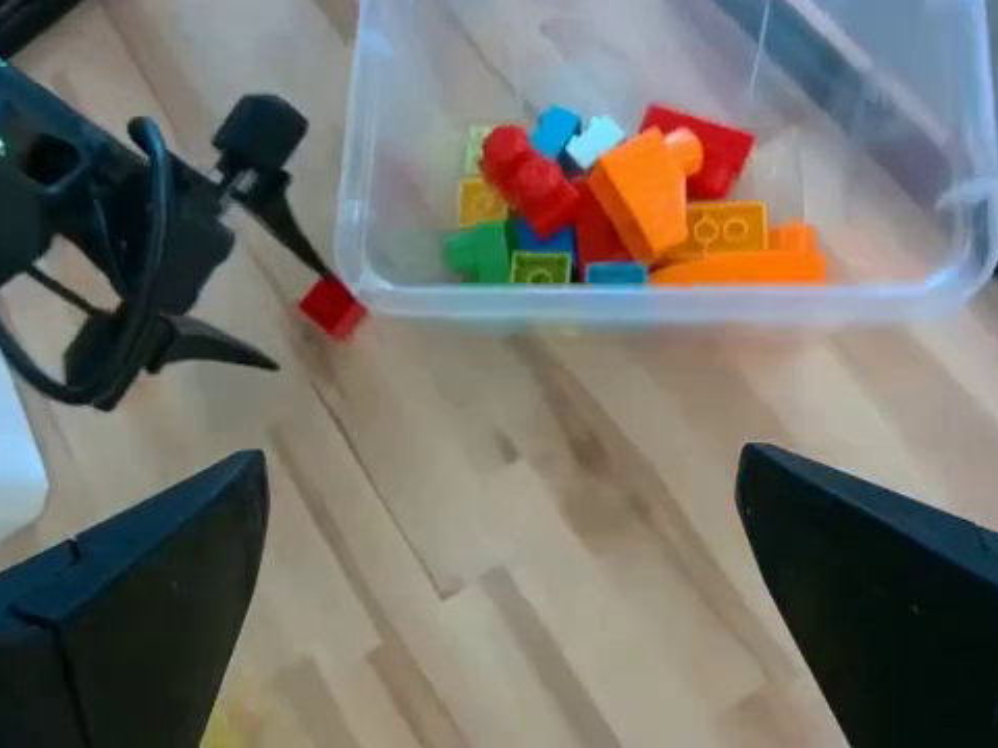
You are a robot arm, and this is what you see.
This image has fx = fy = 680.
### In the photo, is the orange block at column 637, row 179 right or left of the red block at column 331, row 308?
Right

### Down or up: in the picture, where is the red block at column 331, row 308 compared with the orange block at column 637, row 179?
Down

